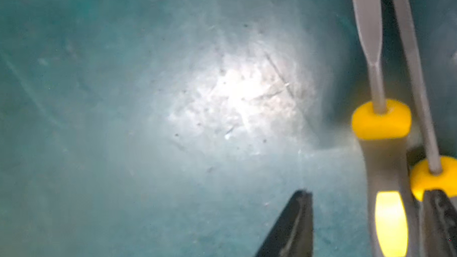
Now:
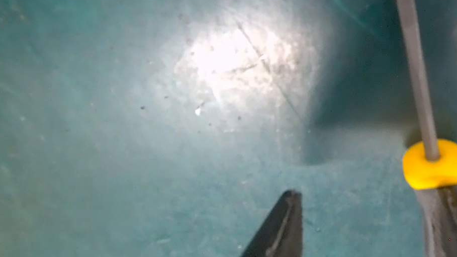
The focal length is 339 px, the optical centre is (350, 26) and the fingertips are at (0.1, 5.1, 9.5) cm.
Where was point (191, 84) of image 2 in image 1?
[222, 111]
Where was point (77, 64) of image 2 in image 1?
[120, 96]
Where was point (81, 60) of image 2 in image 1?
[124, 92]
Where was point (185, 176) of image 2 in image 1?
[212, 199]
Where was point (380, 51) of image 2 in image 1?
[390, 75]
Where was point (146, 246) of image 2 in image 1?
out of view
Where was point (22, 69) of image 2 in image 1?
[70, 103]
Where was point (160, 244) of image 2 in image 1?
out of view
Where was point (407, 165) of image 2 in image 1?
[414, 180]
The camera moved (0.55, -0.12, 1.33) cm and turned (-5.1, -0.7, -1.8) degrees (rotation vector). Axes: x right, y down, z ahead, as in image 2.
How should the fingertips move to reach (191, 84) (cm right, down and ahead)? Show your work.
In image 1: (222, 111)
Lens distortion: small
With the camera's turn undone = (222, 111) rotated by (5.1, 0.7, 1.8) degrees = (227, 75)
Shift in x = 227 − 191 = 36 px
Pixels from centre = 227 − 350 = -123 px
Depth = (focal length × move right − pixels from centre × move ahead) ÷ shift = (339 × 0.55 − (-123) × 1.33) ÷ 36 = (186.45 − (-163.59)) ÷ 36 = 350.04 ÷ 36 = 9.7 cm
Right of the camera = (x − centre x) × depth ÷ focal length = (191 − 350) × 9.7 ÷ 339 = -4.5 cm
Down from the camera = (y − centre y) × depth ÷ focal length = (84 − 26) × 9.7 ÷ 339 = 1.7 cm
Offset = (right, down, depth) − fingertips = (-4.5, 1.7, 9.7) − (0.1, 5.1, 9.5) = (-4.6, -3.4, 0.2) cm
If I closed now, would that point be between the fingertips? no
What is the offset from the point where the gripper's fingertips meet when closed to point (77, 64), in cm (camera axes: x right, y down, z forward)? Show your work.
In image 1: (120, 96)
Lens distortion: small
With the camera's turn undone = (120, 96) rotated by (5.1, 0.7, 1.8) degrees = (127, 58)
Shift in x = 127 − 77 = 50 px
Pixels from centre = 127 − 350 = -223 px
Depth = (focal length × move right − pixels from centre × move ahead) ÷ shift = (339 × 0.55 − (-223) × 1.33) ÷ 50 = (186.45 − (-296.59)) ÷ 50 = 483.04 ÷ 50 = 9.7 cm
Right of the camera = (x − centre x) × depth ÷ focal length = (77 − 350) × 9.7 ÷ 339 = -7.8 cm
Down from the camera = (y − centre y) × depth ÷ focal length = (64 − 26) × 9.7 ÷ 339 = 1.1 cm
Offset = (right, down, depth) − fingertips = (-7.8, 1.1, 9.7) − (0.1, 5.1, 9.5) = (-7.9, -4.0, 0.2) cm
If I closed now, would that point be between the fingertips? no
